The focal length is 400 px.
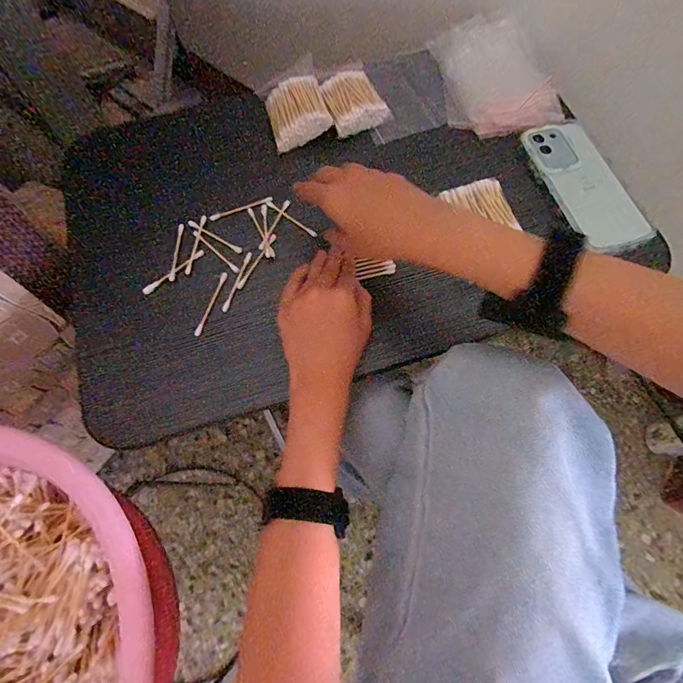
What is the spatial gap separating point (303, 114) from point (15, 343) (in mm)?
399

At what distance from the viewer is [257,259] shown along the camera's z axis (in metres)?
0.40

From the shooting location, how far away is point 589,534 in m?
0.28

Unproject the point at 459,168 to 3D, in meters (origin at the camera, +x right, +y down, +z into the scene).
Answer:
(0.135, -0.197, 0.453)

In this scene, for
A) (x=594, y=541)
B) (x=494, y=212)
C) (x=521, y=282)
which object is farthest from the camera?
(x=494, y=212)

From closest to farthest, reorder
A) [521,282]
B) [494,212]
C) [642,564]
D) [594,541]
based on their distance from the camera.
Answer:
1. [521,282]
2. [594,541]
3. [494,212]
4. [642,564]

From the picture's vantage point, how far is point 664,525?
744 mm

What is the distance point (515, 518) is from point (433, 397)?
96 mm

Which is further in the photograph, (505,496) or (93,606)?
(93,606)

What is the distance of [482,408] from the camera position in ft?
0.91

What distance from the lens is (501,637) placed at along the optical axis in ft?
0.83

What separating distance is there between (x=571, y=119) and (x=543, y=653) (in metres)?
0.51

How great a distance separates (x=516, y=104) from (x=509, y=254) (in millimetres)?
298

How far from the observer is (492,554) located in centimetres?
25.8

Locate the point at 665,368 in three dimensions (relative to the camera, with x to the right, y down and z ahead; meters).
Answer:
(0.200, 0.017, 0.246)

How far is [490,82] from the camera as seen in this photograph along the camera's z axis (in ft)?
1.49

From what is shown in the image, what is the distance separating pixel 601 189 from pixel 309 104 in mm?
323

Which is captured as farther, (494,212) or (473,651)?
(494,212)

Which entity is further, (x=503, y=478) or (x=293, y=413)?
(x=293, y=413)

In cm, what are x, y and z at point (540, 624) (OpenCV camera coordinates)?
(12.8, 18.2, 25.5)

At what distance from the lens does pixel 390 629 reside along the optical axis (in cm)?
29.1

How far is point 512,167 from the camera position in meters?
0.43

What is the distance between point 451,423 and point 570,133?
36.0 centimetres
